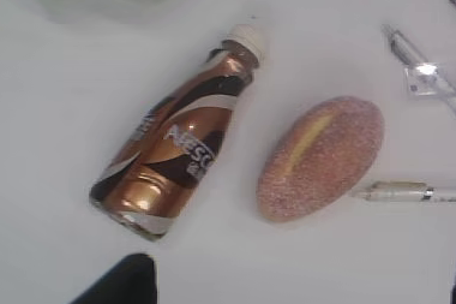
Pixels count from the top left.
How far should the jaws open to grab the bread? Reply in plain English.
In reality, the bread is 57 millimeters wide.
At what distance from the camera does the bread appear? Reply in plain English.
The range from the camera to the bread is 397 millimeters.
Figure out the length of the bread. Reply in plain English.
The actual length of the bread is close to 109 millimeters.
